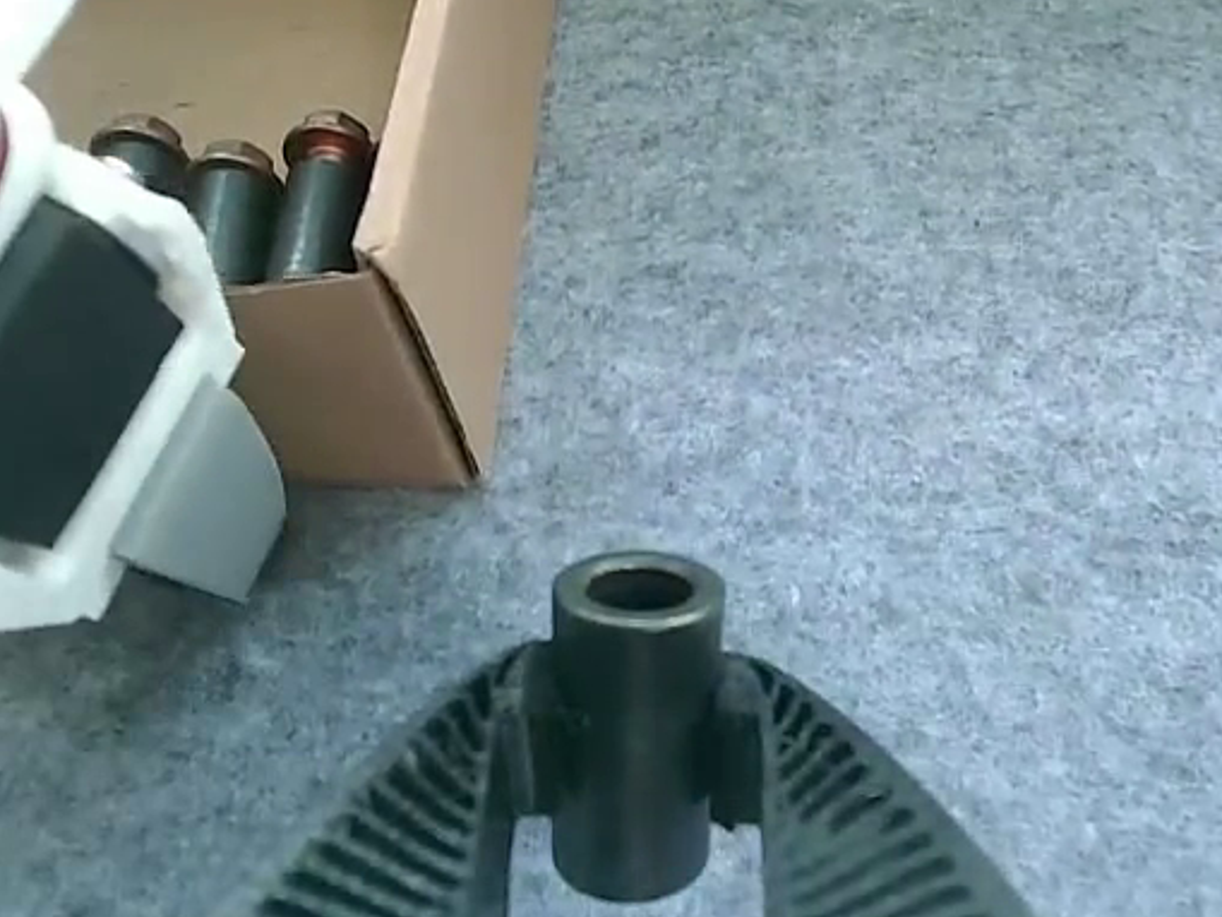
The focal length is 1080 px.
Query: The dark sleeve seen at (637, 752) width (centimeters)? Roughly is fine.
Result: Approx. 2 cm
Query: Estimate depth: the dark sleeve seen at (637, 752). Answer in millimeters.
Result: Approx. 121 mm
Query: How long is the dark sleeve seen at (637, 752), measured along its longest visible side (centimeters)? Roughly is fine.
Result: Approx. 4 cm
